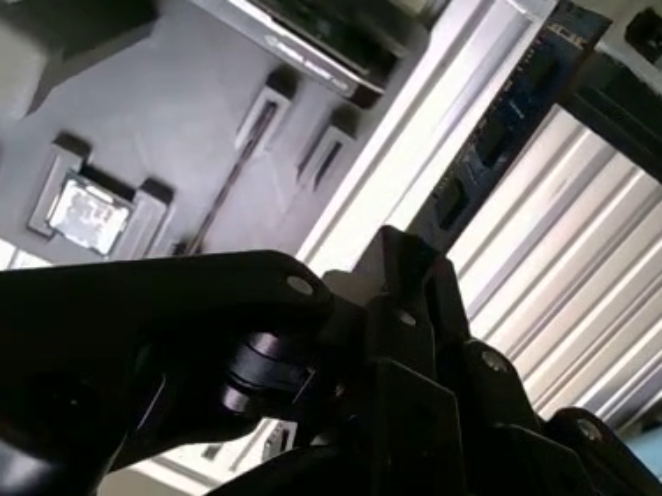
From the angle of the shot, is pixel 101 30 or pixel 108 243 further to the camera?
pixel 108 243

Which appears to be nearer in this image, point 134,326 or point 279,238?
point 134,326

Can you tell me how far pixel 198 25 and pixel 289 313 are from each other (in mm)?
271

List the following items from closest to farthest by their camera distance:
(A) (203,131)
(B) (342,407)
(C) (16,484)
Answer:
(C) (16,484), (B) (342,407), (A) (203,131)

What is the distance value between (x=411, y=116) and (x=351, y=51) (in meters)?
0.083

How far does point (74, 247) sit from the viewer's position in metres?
0.391

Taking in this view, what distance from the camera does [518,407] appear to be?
11.1 centimetres

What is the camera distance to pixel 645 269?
39.1 cm

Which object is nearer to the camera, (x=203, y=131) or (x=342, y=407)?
(x=342, y=407)

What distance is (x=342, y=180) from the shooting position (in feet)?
1.229

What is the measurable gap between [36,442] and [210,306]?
0.034 meters

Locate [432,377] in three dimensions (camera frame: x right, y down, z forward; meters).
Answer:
(0.015, 0.020, 0.103)

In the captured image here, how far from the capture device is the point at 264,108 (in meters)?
0.341

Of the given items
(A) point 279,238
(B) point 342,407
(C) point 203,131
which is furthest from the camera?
(A) point 279,238

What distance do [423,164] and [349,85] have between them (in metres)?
0.100

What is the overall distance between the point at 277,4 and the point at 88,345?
22.5 centimetres

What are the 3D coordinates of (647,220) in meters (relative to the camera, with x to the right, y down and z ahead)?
(0.176, -0.015, 0.378)

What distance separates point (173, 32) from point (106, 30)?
64 mm

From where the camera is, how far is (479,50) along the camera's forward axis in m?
0.346

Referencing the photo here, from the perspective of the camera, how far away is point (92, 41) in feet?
0.871

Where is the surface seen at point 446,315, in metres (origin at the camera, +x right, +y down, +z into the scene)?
(0.022, 0.013, 0.129)

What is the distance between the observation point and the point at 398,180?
0.376 metres

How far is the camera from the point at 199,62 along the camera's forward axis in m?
0.350
